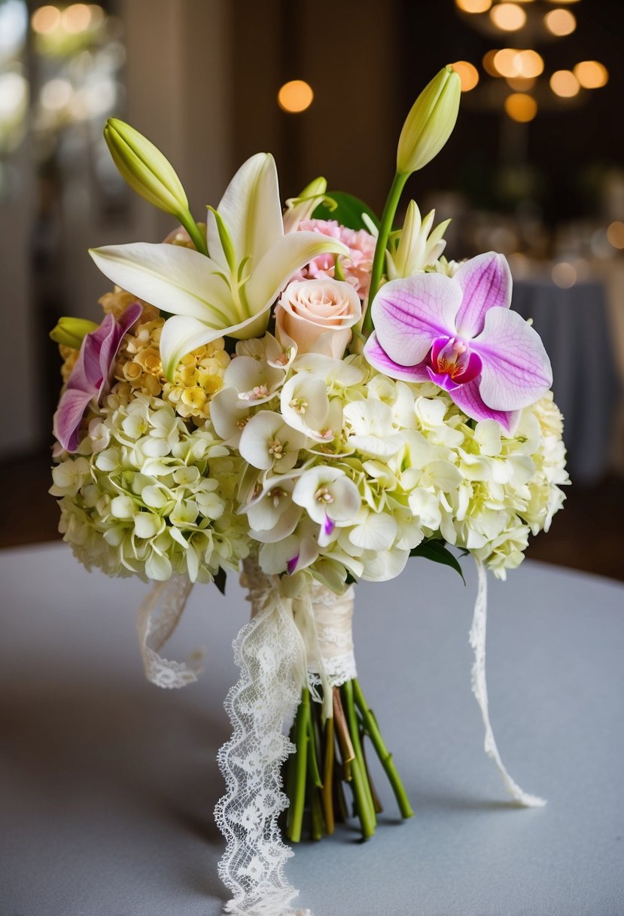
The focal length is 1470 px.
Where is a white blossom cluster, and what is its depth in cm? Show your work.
Pixel: (376, 466)
Opposite edges: (217, 433), (560, 505)
Size in the image = sqrt((560 - 217)**2 + (505 - 433)**2) = 350 px
Actual size ~ 17.1 cm
Depth = focal length * actual size / size in the image = 1470 * 17.1 / 350 = 71.8 cm
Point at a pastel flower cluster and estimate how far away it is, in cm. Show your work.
Pixel: (151, 494)
Opposite edges: (81, 444), (238, 560)
Size in the image = sqrt((238 - 81)**2 + (560 - 444)**2) = 195 px
Actual size ~ 9.7 cm
Depth = focal length * actual size / size in the image = 1470 * 9.7 / 195 = 73.1 cm
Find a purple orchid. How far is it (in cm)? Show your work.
Pixel: (461, 339)
Opposite edges: (378, 291), (547, 389)
Size in the image = sqrt((547 - 378)**2 + (389 - 291)**2) = 195 px
Actual size ~ 9.8 cm
Depth = focal length * actual size / size in the image = 1470 * 9.8 / 195 = 73.9 cm
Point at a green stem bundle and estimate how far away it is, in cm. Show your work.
Pixel: (336, 767)
Opposite edges: (330, 832), (343, 684)
Size in the image = sqrt((343 - 330)**2 + (832 - 684)**2) = 149 px
Actual size ~ 8.2 cm
Depth = focal length * actual size / size in the image = 1470 * 8.2 / 149 = 80.9 cm
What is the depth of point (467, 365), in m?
0.73
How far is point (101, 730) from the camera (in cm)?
91.1
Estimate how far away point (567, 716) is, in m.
0.93
